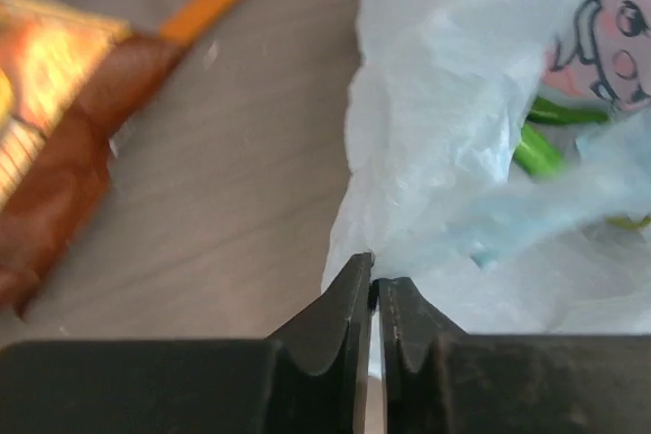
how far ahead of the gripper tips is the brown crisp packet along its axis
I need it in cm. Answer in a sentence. For the fingertips to be even with the brown crisp packet, the arm must advance 12.8 cm.
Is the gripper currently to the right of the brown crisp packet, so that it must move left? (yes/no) yes
